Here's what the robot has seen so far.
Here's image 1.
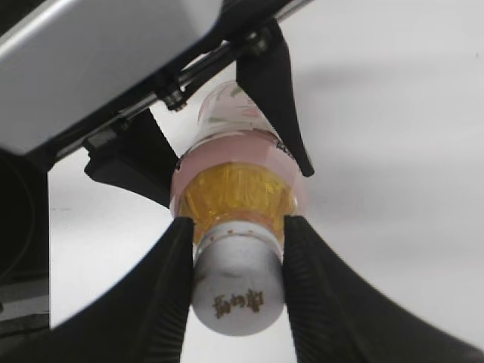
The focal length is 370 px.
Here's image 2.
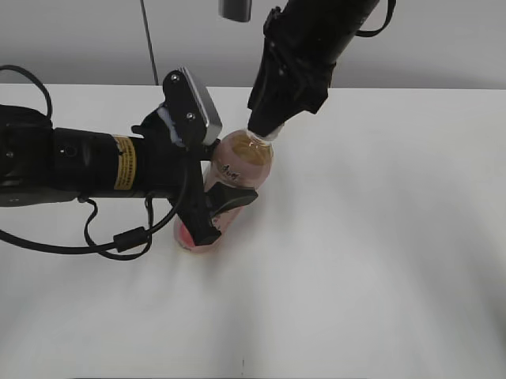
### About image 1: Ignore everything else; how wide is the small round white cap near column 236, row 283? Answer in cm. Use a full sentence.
From the image, the width of the small round white cap near column 236, row 283 is estimated at 2.5 cm.

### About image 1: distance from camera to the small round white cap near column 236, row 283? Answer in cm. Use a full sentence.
From where the picture was taken, the small round white cap near column 236, row 283 is about 10.1 cm away.

